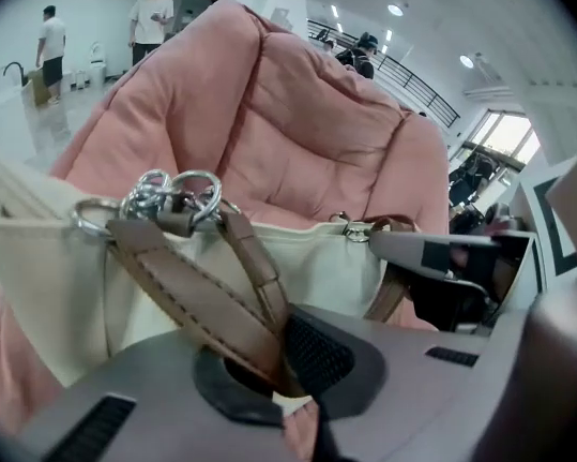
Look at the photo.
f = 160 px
- Tell me the distance from the camera to the spot at (364, 146). A rough figure will do.
- 32 centimetres.
- What is the true 3D distance from the spot at (321, 213) to the spot at (364, 146)? A rough figure will do.
- 18 centimetres.
- I'd like the distance from the camera to the spot at (213, 91). A rough figure will do.
- 18 centimetres.
- Find out if the spot at (246, 205) is farther than 50 centimetres from the camera
- Nope.
